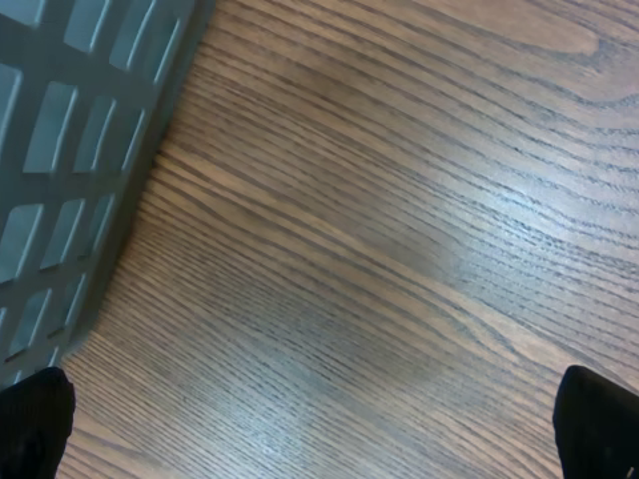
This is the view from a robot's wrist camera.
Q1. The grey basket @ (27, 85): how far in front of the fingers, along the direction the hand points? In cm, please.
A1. about 4.1 cm

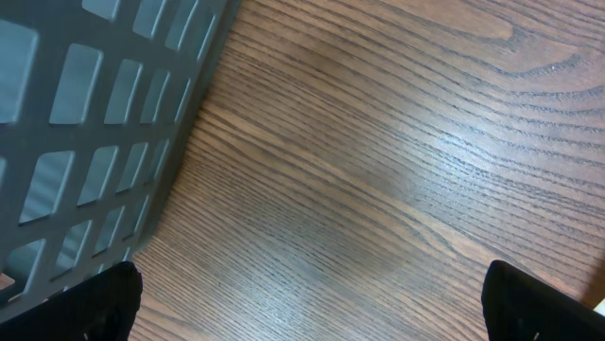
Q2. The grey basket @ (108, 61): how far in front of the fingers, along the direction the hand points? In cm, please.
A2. about 5.8 cm

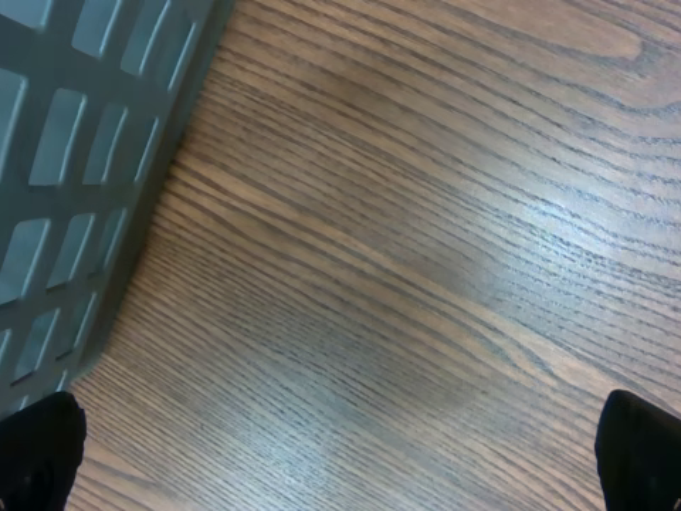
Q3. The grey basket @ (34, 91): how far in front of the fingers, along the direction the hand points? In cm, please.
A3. about 5.8 cm

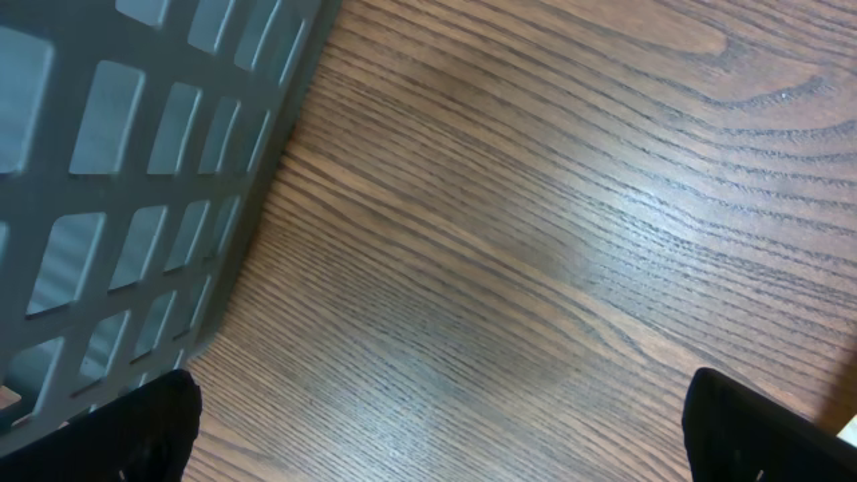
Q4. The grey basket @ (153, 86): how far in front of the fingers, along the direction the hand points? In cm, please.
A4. about 5.8 cm

